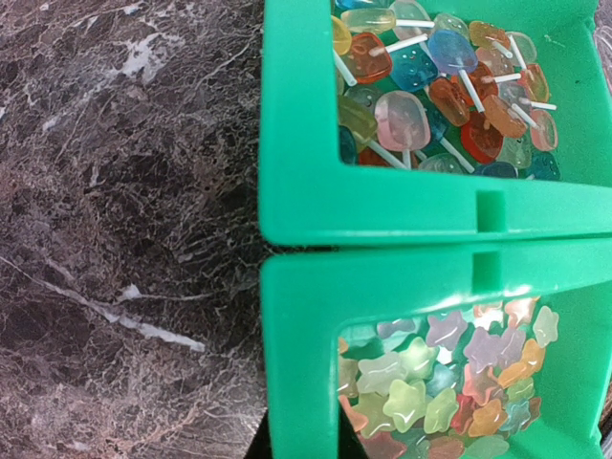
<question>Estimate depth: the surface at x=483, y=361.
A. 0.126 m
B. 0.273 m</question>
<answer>A. 0.126 m</answer>
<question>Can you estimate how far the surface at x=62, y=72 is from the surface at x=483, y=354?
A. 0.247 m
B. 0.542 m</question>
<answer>A. 0.247 m</answer>
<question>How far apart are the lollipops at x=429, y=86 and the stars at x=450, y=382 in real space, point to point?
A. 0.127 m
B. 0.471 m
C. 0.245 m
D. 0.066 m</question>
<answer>A. 0.127 m</answer>
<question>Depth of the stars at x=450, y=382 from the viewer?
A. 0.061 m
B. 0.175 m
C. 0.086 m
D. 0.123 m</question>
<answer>D. 0.123 m</answer>
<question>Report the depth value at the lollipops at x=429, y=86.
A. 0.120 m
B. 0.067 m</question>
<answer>A. 0.120 m</answer>
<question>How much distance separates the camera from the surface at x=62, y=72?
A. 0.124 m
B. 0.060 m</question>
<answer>A. 0.124 m</answer>
